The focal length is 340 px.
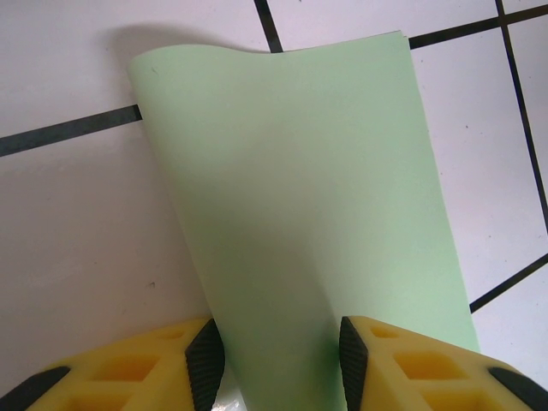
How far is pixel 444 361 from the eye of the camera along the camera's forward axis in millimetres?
67

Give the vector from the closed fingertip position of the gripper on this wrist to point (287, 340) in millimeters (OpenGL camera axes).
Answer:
(3, -3, -2)

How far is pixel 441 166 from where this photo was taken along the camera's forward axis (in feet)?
0.401

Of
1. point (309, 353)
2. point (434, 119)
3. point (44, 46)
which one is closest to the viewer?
point (44, 46)

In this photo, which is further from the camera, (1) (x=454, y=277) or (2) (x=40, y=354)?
(1) (x=454, y=277)

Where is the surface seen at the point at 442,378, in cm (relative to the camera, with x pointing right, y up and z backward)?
(3.4, -3.4, -6.8)

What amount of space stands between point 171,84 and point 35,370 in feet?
0.248

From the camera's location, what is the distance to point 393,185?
0.375 ft

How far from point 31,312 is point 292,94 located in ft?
0.287

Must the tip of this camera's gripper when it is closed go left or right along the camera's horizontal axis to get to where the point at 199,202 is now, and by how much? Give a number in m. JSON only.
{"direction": "left", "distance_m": 0.020}

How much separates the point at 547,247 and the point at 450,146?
2.73 inches

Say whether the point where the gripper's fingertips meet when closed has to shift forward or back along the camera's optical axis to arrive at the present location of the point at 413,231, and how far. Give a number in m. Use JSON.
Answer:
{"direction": "forward", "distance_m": 0.024}

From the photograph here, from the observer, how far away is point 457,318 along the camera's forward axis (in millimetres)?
126

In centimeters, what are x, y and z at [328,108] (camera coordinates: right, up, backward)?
(1.7, 3.1, -10.4)

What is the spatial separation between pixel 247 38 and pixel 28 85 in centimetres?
5.6

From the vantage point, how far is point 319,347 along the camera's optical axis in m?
0.100

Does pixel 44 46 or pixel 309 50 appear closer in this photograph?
pixel 44 46

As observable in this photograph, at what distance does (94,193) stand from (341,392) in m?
0.090

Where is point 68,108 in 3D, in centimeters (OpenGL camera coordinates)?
(-4.9, 2.4, -8.0)

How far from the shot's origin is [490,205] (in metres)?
0.131

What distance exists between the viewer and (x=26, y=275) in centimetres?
7.7

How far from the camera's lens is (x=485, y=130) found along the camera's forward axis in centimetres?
13.0

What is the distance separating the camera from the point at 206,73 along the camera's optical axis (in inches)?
3.49

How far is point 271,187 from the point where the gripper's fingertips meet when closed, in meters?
0.040

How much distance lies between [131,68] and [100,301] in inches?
2.30

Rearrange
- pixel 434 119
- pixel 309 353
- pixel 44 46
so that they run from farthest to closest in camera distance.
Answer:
pixel 434 119 → pixel 309 353 → pixel 44 46
